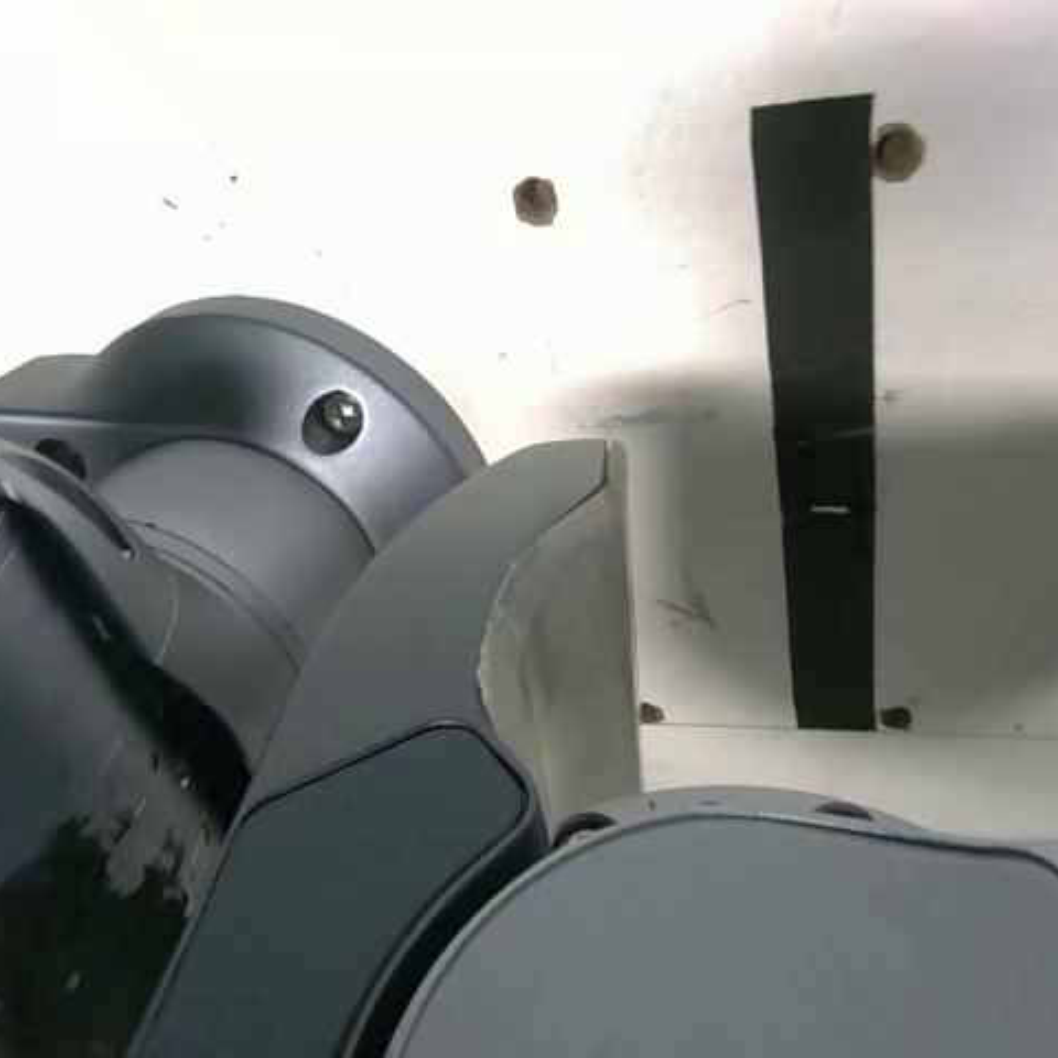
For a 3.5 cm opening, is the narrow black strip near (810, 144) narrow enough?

yes

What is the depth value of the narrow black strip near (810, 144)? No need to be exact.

The depth is 15 cm.

